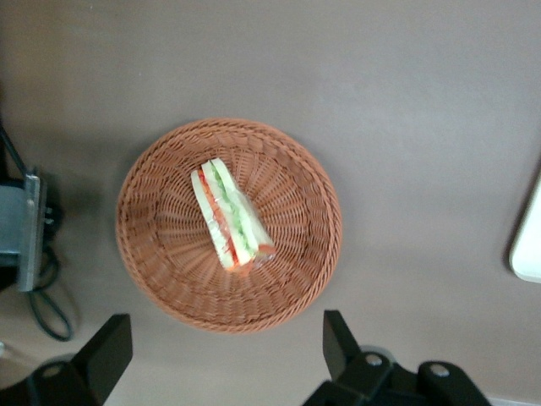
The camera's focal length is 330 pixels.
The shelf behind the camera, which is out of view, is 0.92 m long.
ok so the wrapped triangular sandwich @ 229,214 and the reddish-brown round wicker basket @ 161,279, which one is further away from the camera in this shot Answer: The reddish-brown round wicker basket, by depth.
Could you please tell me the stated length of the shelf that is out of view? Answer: 0.92 m
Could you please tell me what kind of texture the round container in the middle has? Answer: Woven wicker texture
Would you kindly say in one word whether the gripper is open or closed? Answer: Open
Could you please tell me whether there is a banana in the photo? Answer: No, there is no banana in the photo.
